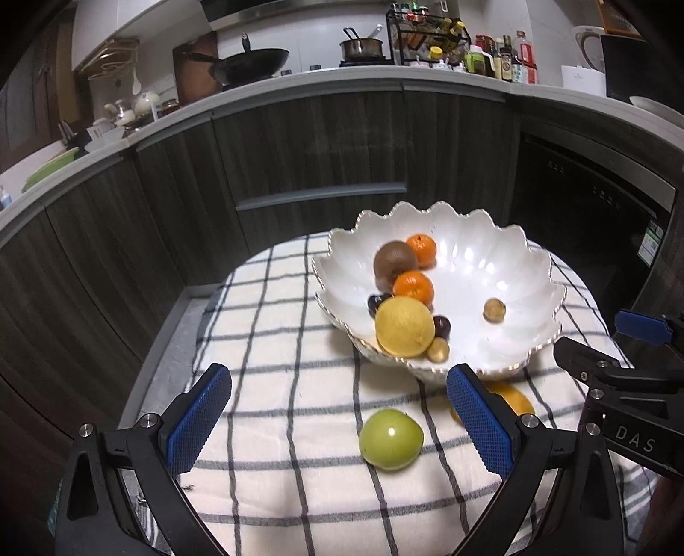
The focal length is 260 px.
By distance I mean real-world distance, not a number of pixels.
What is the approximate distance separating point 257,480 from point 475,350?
24.2 cm

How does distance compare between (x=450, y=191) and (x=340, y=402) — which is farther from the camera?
(x=450, y=191)

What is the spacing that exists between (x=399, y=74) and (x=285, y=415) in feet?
2.702

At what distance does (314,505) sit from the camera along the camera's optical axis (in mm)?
153

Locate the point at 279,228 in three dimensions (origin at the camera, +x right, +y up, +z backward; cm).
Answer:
(-21.2, 22.3, -90.0)

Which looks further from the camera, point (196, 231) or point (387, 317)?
point (196, 231)

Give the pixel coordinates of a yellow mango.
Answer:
[513,400]

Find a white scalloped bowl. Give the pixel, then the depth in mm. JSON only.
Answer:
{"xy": [505, 342], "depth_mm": 238}

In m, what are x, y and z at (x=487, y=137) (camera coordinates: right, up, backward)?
(0.489, 0.504, -0.654)

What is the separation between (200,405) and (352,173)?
81.8 cm

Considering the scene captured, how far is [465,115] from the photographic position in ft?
2.023

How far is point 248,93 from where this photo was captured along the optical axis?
57.5 cm

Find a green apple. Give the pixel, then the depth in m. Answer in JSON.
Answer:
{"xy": [391, 439], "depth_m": 0.158}

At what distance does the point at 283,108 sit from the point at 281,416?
30.71 inches

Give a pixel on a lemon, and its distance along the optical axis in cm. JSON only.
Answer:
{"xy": [404, 326], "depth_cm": 21.9}

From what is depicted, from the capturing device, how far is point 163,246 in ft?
2.994

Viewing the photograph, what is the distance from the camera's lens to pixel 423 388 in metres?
0.228

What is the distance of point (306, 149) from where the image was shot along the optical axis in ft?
2.368

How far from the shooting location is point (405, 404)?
0.717ft

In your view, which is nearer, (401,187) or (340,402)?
(340,402)

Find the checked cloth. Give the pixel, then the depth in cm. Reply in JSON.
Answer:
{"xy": [278, 342], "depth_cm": 28.9}

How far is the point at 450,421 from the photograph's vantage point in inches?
7.82
